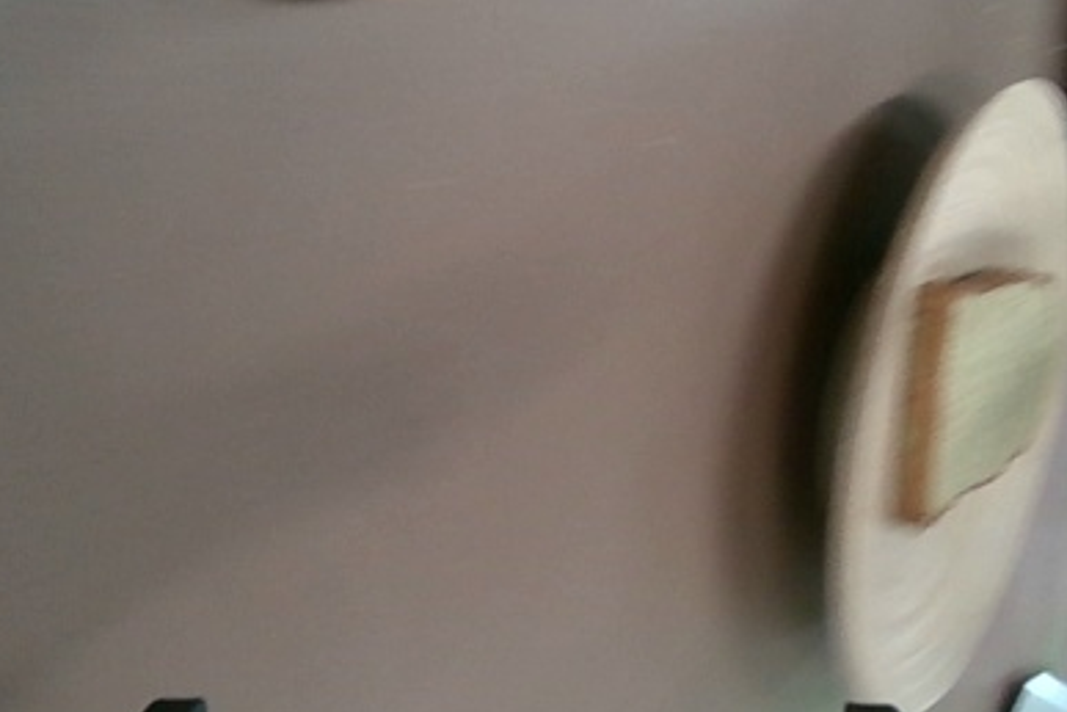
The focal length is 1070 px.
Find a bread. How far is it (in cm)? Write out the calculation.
Location: (985, 343)
Opposite edges: (965, 493), (994, 269)
Size in the image = √((994 - 965)² + (493 - 269)²) = 226 px
Physical size ≈ 11.0 cm
Depth = focal length · physical size / size in the image = 1070 · 11.0 / 226 = 52.1 cm
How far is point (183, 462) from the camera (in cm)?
20.1
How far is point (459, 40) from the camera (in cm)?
24.1
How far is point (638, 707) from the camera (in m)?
0.364
